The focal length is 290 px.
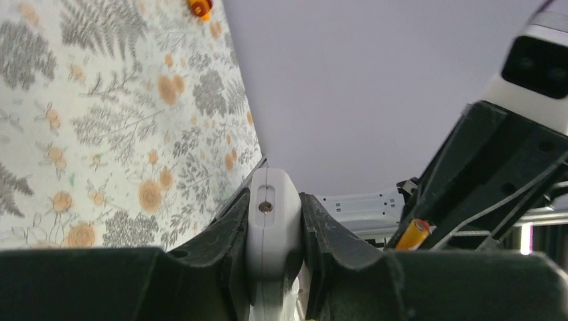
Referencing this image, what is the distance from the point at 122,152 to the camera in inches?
13.32

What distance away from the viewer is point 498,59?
687 millimetres

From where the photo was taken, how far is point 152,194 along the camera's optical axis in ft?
1.24

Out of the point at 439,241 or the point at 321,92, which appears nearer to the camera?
the point at 439,241

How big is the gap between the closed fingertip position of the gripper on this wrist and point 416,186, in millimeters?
152

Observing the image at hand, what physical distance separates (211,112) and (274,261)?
1.710 ft

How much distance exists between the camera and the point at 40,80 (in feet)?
0.85

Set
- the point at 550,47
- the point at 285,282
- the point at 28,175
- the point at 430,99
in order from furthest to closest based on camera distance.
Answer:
the point at 430,99
the point at 28,175
the point at 550,47
the point at 285,282

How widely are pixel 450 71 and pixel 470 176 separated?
636 mm

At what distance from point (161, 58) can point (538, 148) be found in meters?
0.46

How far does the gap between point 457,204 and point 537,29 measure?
0.12 meters

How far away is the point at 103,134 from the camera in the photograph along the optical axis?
31.6cm

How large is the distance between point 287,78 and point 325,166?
275mm

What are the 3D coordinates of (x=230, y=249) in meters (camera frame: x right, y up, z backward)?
(-0.015, -0.023, -0.078)

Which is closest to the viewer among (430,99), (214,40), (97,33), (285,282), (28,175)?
(285,282)

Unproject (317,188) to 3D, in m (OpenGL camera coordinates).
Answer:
(0.099, -0.076, -0.885)

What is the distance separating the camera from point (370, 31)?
28.18 inches

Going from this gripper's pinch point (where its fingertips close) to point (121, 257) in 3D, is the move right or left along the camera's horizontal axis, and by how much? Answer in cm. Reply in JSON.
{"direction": "left", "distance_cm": 1.7}

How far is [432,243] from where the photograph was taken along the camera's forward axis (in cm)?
18.7

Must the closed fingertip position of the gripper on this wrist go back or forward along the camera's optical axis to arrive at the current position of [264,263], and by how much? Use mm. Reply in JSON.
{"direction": "back", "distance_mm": 54}

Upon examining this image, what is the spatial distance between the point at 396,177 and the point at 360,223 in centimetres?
35.3

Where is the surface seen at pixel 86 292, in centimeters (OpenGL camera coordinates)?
(-2.2, -1.4, -3.1)

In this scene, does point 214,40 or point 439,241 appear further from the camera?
point 214,40

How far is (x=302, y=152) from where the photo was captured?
85.5 cm

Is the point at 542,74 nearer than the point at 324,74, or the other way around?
the point at 542,74

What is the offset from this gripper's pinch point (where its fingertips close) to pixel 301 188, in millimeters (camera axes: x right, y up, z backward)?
(53, -58, -746)

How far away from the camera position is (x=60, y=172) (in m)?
0.26
